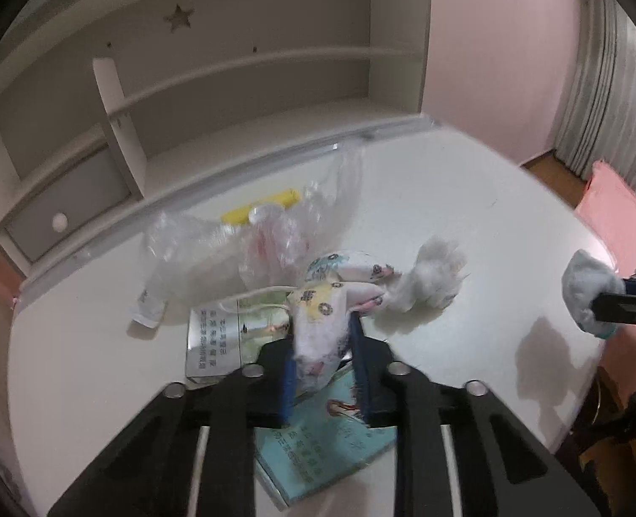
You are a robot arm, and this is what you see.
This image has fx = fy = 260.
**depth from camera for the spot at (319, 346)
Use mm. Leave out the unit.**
99

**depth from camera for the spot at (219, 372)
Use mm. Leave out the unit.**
136

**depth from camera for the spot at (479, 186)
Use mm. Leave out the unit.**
274

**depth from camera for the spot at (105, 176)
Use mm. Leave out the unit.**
237

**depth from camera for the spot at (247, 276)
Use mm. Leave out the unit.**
169

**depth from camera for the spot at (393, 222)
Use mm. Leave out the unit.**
233

